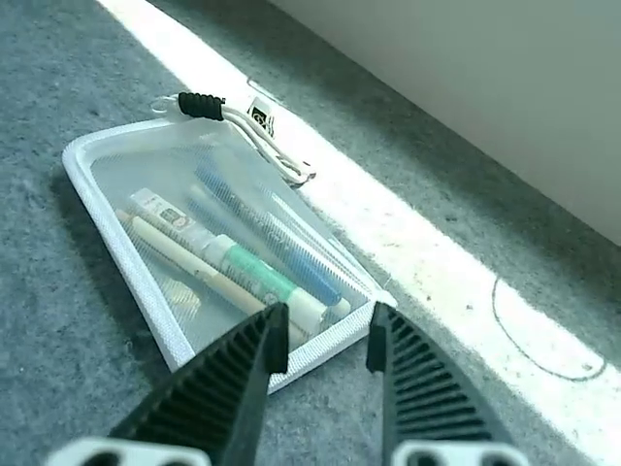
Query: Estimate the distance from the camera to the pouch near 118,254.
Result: It's 9.7 inches away.
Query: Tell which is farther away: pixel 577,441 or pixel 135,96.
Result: Farther: pixel 135,96
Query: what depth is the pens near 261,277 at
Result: That's 10.0 inches.
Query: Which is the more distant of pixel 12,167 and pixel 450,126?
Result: That would be pixel 450,126.
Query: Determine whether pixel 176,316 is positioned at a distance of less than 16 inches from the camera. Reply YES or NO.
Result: YES
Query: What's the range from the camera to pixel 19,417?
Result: Pixel 19,417 sits about 7.5 inches away.
